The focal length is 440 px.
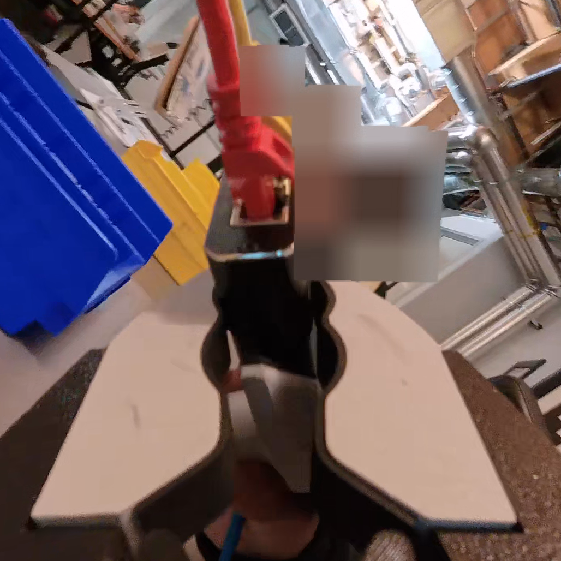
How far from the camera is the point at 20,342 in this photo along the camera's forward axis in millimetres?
309

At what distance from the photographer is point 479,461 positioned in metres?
0.07

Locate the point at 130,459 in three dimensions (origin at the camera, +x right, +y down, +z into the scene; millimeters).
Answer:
(-24, 29, 68)

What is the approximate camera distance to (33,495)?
2.46 inches

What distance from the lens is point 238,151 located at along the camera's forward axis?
91 millimetres

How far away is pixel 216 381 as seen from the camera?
3.85 inches

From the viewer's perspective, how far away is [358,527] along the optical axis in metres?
0.07

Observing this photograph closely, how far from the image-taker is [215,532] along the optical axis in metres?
0.21

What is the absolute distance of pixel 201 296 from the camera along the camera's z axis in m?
0.11

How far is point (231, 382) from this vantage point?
0.530ft

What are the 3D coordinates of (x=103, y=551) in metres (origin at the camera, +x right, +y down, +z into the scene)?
(-0.024, 0.037, 0.056)

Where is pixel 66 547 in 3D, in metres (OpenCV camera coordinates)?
(-0.029, 0.036, 0.056)
